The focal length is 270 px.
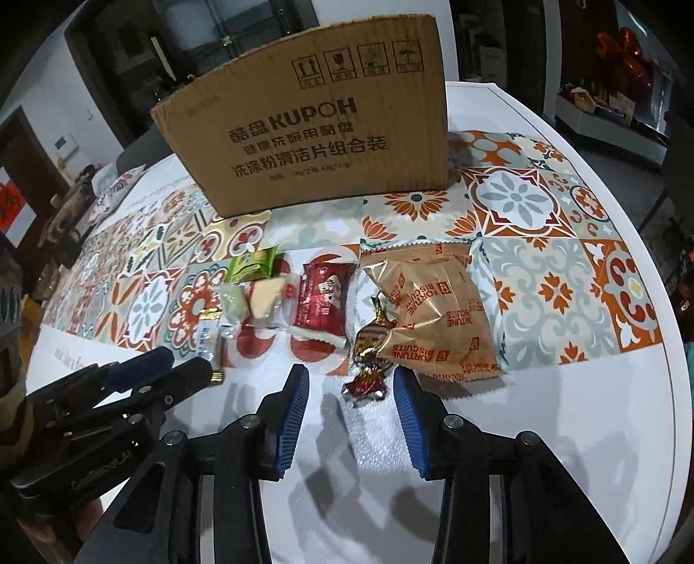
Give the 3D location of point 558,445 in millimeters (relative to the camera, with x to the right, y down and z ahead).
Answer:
(111, 79, 95)

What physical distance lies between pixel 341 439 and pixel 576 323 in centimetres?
15.9

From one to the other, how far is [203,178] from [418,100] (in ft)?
0.646

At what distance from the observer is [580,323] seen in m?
0.123

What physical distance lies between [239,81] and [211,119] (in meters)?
0.042

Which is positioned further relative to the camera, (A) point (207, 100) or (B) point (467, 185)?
(B) point (467, 185)

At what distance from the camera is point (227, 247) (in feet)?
0.764

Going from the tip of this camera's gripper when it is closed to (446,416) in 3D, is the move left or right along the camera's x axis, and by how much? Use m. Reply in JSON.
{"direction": "right", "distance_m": 0.030}

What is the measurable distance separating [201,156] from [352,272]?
16.9 cm

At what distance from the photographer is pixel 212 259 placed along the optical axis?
23.0 centimetres

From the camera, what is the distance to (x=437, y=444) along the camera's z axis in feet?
0.224

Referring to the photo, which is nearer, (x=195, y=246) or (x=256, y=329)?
(x=256, y=329)

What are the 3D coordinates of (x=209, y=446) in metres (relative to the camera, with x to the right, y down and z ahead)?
(-0.044, 0.045, 0.065)

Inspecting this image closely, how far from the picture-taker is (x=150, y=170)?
578mm

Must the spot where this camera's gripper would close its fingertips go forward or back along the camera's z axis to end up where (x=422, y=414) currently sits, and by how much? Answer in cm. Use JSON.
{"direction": "back", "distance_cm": 4.9}

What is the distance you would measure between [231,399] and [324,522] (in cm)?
9.6

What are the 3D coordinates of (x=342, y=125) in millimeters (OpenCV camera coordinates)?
(-6, -123, 161)

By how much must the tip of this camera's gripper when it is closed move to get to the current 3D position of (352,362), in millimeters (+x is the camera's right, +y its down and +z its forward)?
(0, 0, 20)

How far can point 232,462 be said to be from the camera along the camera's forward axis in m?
0.057

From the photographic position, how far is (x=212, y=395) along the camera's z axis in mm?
157

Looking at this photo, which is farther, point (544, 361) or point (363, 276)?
point (363, 276)

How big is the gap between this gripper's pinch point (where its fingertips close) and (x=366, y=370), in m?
0.008

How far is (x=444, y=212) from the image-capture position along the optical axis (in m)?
0.194

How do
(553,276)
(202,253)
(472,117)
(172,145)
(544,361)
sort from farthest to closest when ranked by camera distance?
(472,117)
(202,253)
(172,145)
(553,276)
(544,361)

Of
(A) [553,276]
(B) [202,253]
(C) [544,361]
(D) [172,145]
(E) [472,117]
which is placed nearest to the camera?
(C) [544,361]

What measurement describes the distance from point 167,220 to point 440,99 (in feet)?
1.231

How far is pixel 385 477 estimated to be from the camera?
0.369 feet
